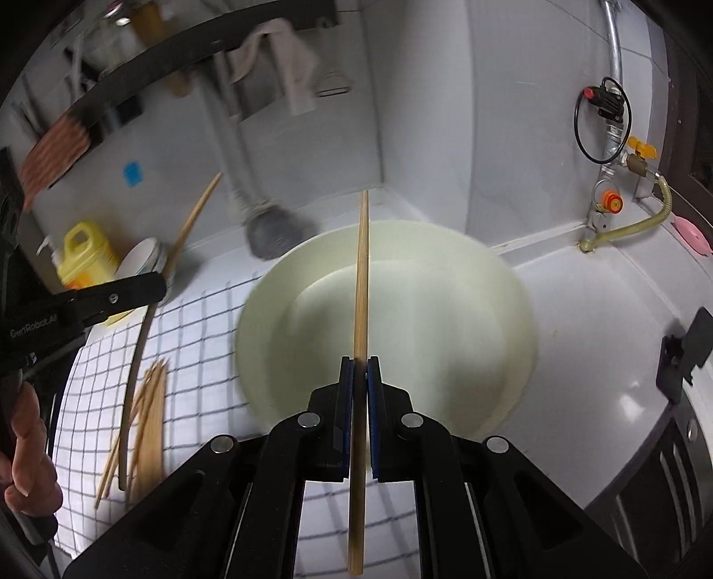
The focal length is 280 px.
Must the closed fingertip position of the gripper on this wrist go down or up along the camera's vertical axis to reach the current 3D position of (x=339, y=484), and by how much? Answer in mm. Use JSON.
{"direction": "down", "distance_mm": 131}

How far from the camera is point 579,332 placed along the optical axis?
278mm

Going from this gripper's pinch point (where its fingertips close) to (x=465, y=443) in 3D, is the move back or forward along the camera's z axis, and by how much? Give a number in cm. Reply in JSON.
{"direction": "back", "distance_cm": 5.7}

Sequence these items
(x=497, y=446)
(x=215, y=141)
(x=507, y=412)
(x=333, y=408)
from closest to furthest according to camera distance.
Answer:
(x=497, y=446) < (x=333, y=408) < (x=507, y=412) < (x=215, y=141)

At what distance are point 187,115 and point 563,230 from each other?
2.172 feet

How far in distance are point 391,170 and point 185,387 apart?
19.32 inches

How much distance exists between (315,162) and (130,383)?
0.457 m

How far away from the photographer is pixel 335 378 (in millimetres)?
269

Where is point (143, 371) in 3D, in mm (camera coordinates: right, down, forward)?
(-338, 107, 325)

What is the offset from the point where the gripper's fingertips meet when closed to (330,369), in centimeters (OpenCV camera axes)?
(-2.9, 3.1, 14.8)

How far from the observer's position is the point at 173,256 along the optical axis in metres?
0.163

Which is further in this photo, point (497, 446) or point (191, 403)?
point (191, 403)

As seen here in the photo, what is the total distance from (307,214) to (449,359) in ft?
1.265

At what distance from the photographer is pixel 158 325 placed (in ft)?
1.234

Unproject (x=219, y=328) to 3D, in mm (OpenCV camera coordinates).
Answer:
(-201, 37, 364)

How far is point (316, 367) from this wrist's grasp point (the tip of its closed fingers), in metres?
0.161

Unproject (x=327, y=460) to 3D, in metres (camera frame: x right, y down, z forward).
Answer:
(-0.008, 0.043, 0.067)

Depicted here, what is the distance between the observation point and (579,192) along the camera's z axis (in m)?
0.326

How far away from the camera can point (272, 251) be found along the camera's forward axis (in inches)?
17.45

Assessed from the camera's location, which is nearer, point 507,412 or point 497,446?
point 497,446

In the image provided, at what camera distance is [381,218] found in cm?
50.5

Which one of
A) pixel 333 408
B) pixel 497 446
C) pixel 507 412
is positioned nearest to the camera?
pixel 497 446

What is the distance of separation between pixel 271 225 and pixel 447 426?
37.8 cm

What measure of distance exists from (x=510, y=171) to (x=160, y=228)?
23.25 inches

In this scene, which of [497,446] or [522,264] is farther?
[522,264]

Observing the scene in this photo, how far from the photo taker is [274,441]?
0.220 feet

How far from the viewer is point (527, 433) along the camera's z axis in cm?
21.7
